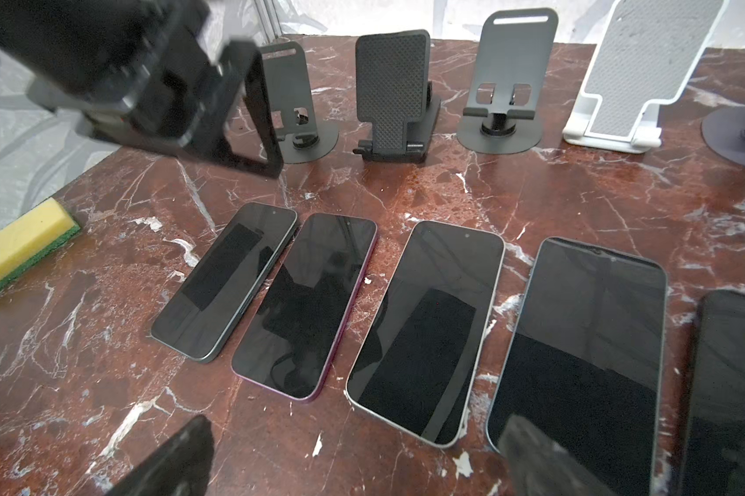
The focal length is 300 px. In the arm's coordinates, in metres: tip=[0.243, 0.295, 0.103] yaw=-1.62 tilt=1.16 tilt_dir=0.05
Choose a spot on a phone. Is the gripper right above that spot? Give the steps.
Phone: at (413, 372)
Where the gripper would land: (386, 468)
Offset right in the image ~ 0.022 m
Offset up in the image ~ 0.046 m
Image right, in the arm's axes = (cos(yaw), sin(yaw)) = (cos(-1.62), sin(-1.62)) = (-0.049, -0.999)
Image up, in the arm's axes = (-sin(yaw), cos(yaw)) = (0.999, -0.049)
Move = offset right * image right + offset up * image up = 0.022 * (-0.049, -0.999) + 0.046 * (0.999, -0.049) = (0.045, -0.024) m
New position = tip + move = (0.243, 0.295) + (0.045, -0.024) = (0.288, 0.271) m
Distance to move = sqrt(0.045**2 + (-0.024)**2) = 0.051 m
Lined up (within 0.02 m)? 0.051 >= 0.02, so no
